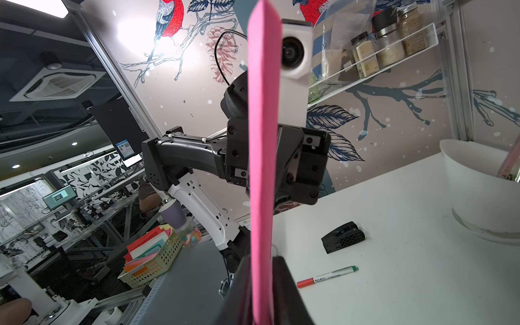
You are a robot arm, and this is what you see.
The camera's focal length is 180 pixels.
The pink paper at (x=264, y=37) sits 94 millimeters from the gripper's fingertips.
